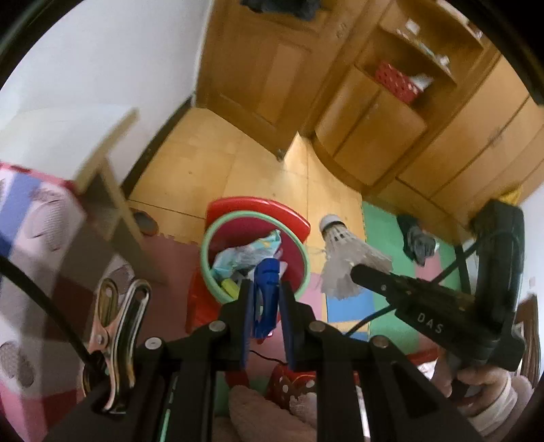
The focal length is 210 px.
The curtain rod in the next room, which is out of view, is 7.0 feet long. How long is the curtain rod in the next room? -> The curtain rod is 7.0 feet long.
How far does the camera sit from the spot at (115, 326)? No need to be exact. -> roughly 6 centimetres
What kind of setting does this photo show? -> An indoor room in a home
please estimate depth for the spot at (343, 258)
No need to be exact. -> roughly 16 centimetres
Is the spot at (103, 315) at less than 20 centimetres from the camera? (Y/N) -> Y
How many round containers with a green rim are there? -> One container
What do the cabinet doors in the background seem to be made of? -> The cabinet doors seem to be made of wood.
